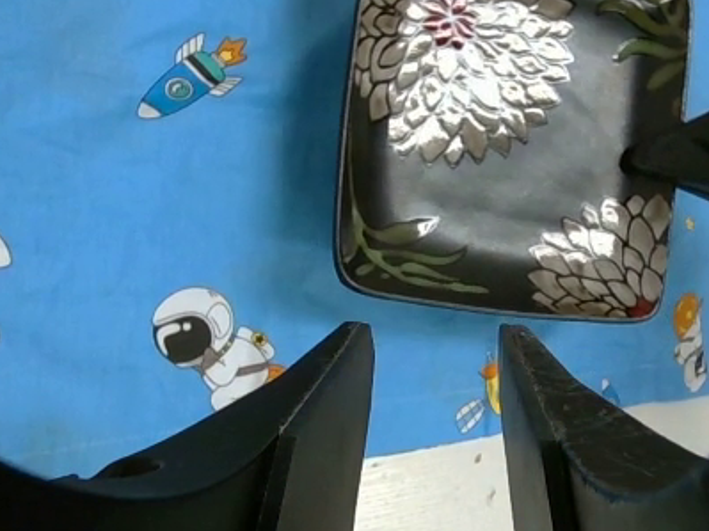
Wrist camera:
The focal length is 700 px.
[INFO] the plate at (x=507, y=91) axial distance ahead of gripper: 20.7 centimeters.
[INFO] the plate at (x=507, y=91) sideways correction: 3.2 centimeters right.
